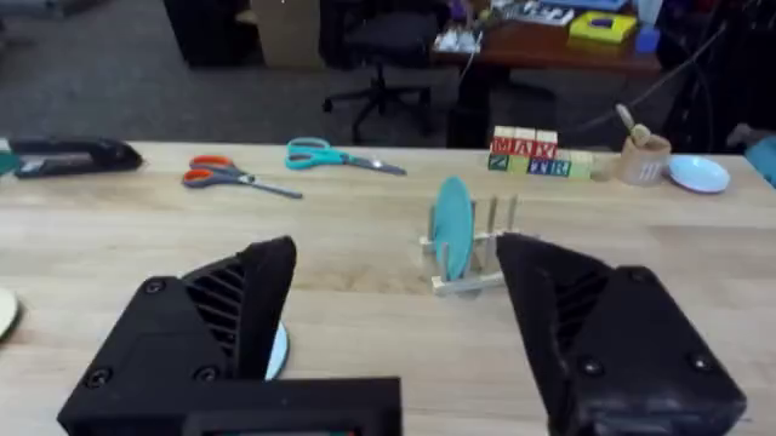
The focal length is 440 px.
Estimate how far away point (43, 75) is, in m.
3.355
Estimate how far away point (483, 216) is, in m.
0.603
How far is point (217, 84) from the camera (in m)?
3.151
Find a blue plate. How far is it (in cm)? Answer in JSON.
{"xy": [454, 216], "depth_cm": 48.4}
